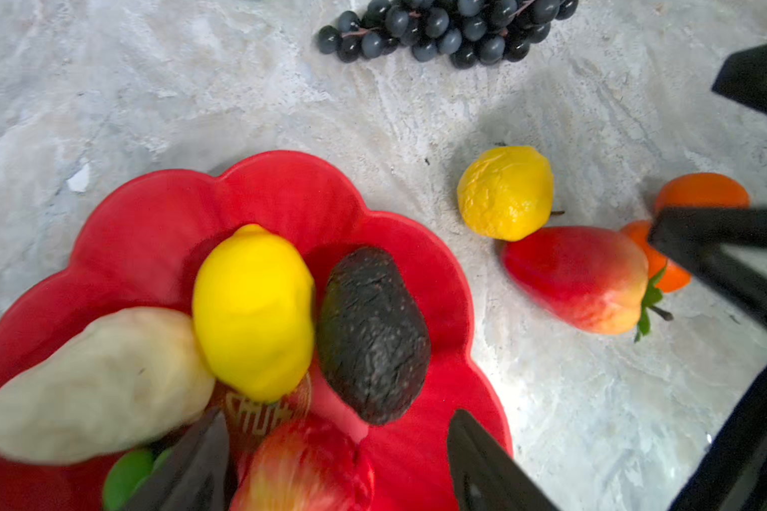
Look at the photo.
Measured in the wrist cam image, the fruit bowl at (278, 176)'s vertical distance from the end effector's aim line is 25 mm up.
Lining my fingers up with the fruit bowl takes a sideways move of 31 mm to the left.
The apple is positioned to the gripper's left.
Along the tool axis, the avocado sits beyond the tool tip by 61 mm.
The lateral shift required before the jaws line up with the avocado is 19 mm to the right.
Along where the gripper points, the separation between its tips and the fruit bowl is 129 mm.
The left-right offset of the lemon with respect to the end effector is 39 mm to the left.
